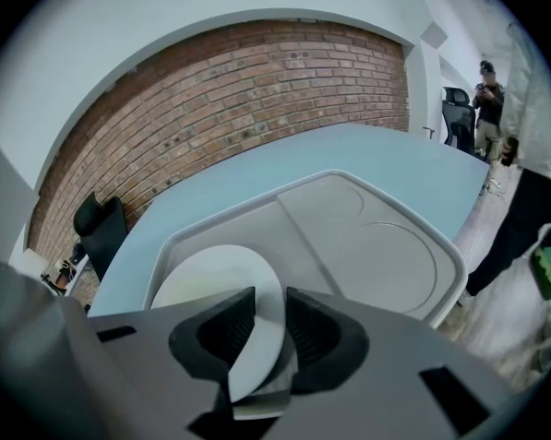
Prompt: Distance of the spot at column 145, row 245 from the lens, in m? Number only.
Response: 0.276

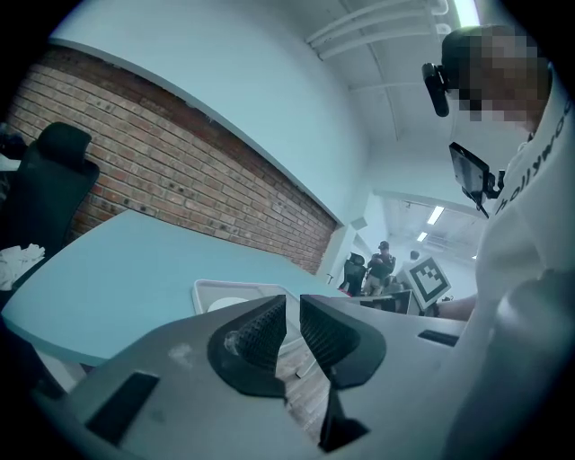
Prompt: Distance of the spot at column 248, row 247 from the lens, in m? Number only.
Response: 1.048

